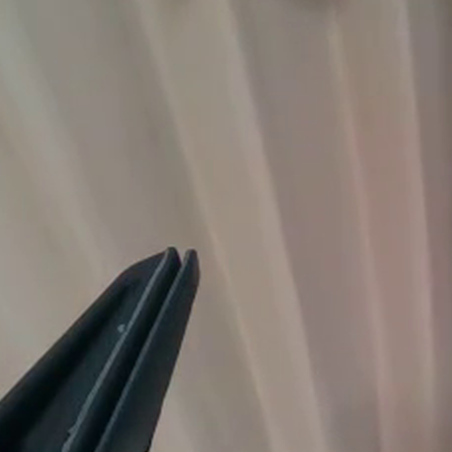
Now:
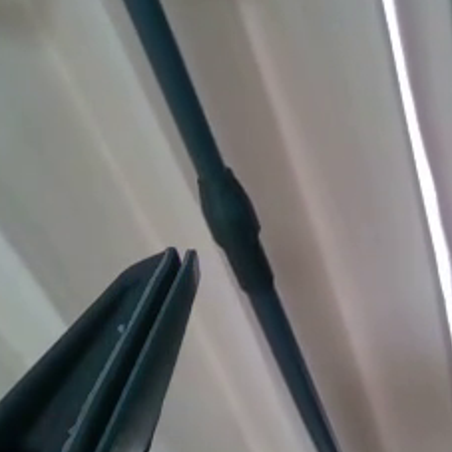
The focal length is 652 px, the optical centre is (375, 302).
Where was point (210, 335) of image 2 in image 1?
[379, 284]
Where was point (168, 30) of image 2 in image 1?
out of view
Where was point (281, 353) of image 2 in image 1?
out of view
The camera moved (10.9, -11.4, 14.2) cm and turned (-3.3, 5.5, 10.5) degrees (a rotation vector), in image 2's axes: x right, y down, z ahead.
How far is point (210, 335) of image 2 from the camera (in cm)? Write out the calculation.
Same point in image 1: (379, 284)
Lens distortion: small
Corrected for the turn = (379, 284) rotated by (3.3, -5.5, -10.5) degrees = (310, 252)
Shift in x = 310 − 210 = 100 px
Pixels from centre = 310 − 375 = -65 px
Depth = (focal length × move right − pixels from centre × move ahead) / shift = (652 × 10.9 − (-65) × 14.2) / 100 = (7106.8 − (-923)) / 100 = 8029.8 / 100 = 80.3 cm
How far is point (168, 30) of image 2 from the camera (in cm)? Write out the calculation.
Same point in image 1: out of view, so can't triangulate
Estimated depth ≈ 36.4 cm
